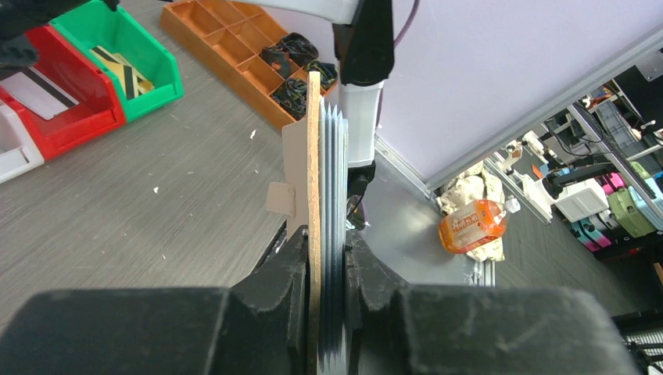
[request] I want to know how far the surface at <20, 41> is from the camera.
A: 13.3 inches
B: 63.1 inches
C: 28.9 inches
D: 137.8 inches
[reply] A
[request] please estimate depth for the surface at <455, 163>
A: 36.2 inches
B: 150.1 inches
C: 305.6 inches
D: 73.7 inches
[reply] A
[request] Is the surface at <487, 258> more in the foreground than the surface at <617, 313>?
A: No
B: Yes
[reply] B
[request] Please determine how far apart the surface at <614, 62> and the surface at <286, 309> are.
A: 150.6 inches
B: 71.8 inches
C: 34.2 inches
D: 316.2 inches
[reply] C
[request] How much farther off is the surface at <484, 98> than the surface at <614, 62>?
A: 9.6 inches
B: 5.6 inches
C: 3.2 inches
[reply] B
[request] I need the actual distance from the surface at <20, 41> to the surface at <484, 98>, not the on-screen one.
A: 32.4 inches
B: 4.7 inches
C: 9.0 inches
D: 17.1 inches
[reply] A
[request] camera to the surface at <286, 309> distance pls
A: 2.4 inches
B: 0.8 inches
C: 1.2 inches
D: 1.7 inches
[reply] A
